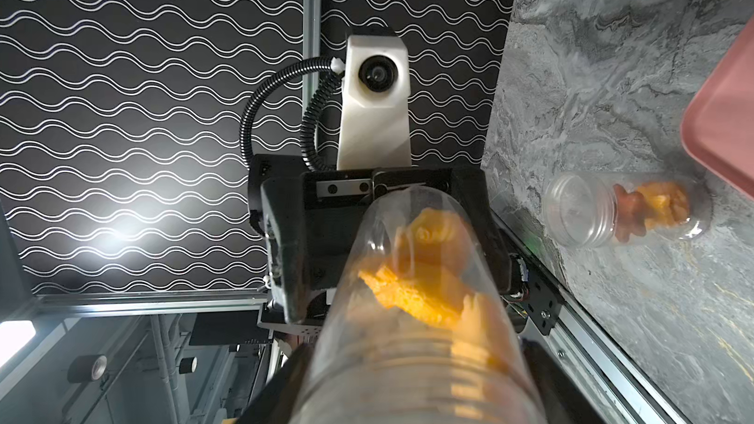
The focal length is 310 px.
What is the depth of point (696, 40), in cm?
29.5
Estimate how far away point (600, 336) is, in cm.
38.5
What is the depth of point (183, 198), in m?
0.648
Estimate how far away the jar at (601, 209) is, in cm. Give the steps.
Real size ≈ 14.7 cm
Opposite edges: (543, 208), (710, 211)
Size in pixels = √((710 − 543)² + (211 − 208)²) = 167 px
Distance = focal length × real size ÷ size in pixels = 310 × 14.7 ÷ 167 = 27.3 cm
